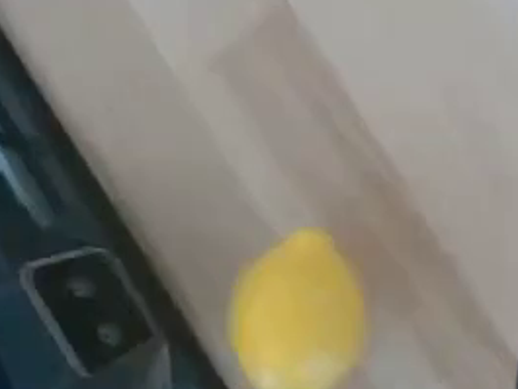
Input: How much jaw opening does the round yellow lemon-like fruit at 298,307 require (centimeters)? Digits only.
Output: 4.3
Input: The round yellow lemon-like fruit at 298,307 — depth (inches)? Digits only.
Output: 7.3
